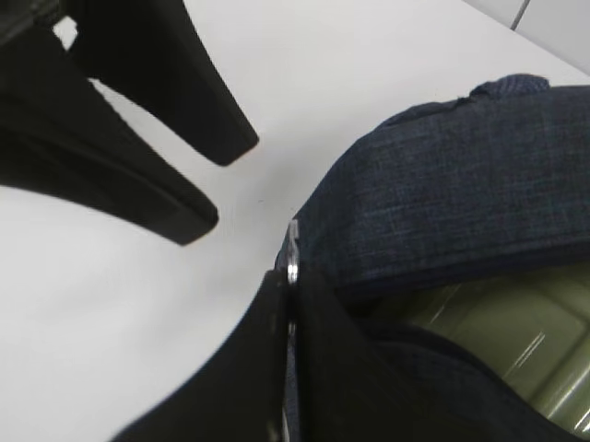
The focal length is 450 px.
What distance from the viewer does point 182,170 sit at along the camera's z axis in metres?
0.385

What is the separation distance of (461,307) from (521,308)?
0.95 inches

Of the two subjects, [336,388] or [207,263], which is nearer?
[336,388]

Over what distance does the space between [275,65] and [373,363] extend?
0.430 metres

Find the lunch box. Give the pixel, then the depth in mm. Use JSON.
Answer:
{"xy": [502, 336], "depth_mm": 193}

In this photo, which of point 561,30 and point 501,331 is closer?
point 501,331

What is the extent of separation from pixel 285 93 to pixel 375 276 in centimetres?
33.2

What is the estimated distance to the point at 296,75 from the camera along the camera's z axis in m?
0.461

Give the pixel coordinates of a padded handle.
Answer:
[512,87]

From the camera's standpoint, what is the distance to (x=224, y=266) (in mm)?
331

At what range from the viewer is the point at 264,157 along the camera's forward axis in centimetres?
39.6

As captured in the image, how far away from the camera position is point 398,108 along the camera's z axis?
436 millimetres

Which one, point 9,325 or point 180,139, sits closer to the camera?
point 9,325

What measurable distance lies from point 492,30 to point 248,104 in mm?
300

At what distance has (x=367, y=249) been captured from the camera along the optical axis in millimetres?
143

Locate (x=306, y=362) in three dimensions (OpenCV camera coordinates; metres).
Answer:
(0.002, 0.028, 0.080)

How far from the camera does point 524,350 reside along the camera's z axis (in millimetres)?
188

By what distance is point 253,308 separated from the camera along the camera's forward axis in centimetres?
9.4

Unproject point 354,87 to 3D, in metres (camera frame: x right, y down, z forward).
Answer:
(0.057, -0.116, 0.452)
